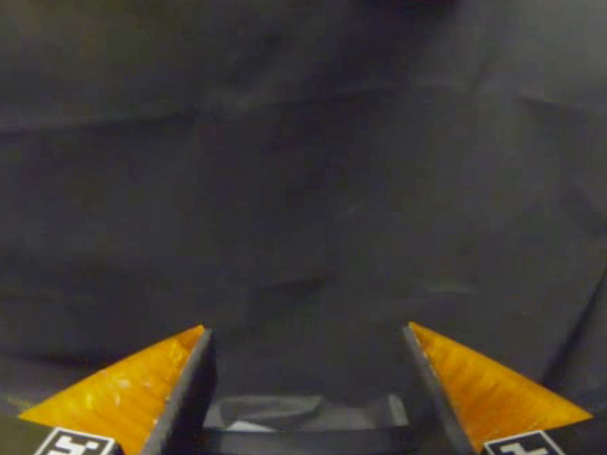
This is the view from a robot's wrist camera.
please estimate depth for the black cloth wall located at x=249, y=145
Report lengths in cm. Digits only.
43.2
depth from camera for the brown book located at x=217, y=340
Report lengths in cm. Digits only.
No brown book visible
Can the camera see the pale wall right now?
No
